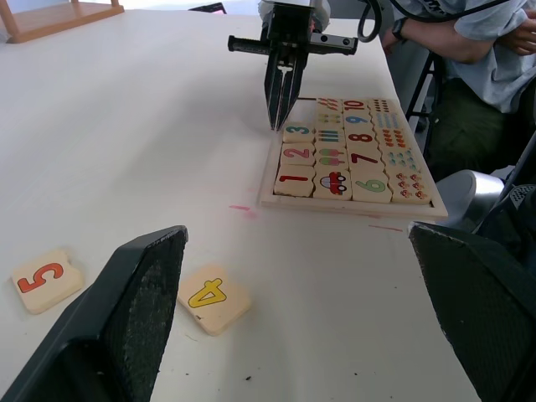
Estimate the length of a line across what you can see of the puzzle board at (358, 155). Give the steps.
Physical size ≈ 12.8 cm
Opposite edges: (270, 148), (424, 161)
Size in the image = sqrt((424 - 270)^2 + (161 - 148)^2) = 155 px
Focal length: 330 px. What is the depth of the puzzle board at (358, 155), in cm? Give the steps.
Distance = focal length * physical size / size in the image = 330 * 12.8 / 155 = 27.3 cm
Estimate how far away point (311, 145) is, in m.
0.286
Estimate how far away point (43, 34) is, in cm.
61.6
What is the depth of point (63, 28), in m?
0.650
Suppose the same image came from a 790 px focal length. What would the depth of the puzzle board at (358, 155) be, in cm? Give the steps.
Distance = focal length * physical size / size in the image = 790 * 12.8 / 155 = 65.2 cm
